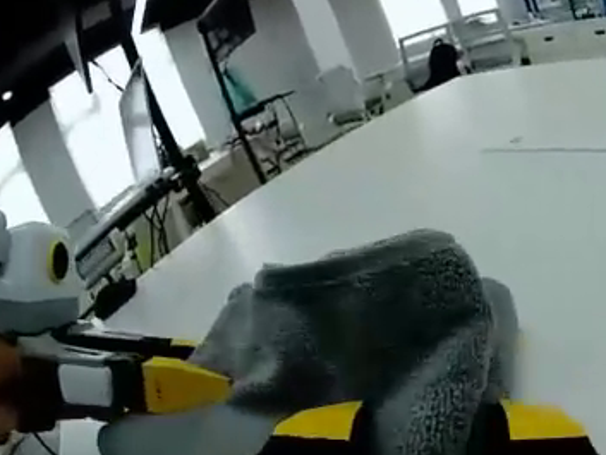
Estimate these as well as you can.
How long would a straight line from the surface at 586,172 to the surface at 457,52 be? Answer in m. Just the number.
2.741

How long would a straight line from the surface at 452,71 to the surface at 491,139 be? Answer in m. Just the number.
2.467

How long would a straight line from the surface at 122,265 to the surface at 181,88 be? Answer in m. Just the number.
2.399

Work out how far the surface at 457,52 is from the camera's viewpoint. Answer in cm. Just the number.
243.3

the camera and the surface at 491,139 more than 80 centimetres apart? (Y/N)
N.

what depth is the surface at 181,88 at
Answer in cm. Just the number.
452.0

